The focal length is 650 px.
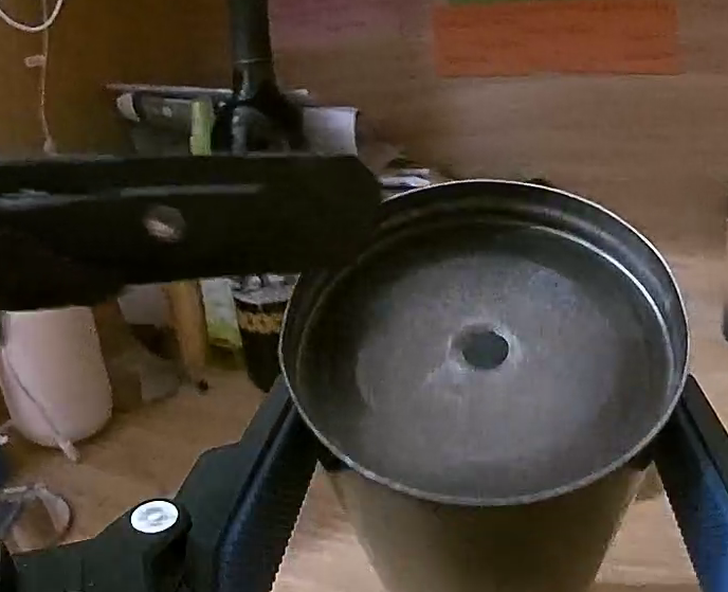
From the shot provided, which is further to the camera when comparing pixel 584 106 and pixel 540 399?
pixel 584 106

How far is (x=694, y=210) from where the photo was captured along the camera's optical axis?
0.496 m

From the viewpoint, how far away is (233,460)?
0.097 meters

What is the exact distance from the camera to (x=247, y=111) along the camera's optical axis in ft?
1.440

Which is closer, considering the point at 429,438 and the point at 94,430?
the point at 429,438

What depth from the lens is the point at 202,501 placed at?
0.089 meters

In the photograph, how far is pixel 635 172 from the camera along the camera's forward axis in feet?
1.666

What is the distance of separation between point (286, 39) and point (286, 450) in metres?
0.579

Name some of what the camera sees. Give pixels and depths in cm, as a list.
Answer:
- dark metal cup [481,358]: 11.6 cm

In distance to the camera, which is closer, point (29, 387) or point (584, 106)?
point (29, 387)

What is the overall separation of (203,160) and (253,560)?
5.8cm

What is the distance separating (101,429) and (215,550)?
43.0cm

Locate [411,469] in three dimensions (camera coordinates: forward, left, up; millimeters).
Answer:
(107, -7, -29)

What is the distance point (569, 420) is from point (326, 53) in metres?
0.554

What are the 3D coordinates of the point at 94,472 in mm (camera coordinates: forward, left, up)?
(412, 187, -122)

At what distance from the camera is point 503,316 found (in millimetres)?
119

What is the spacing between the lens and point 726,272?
1.486 ft

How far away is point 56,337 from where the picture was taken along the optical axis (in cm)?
41.1
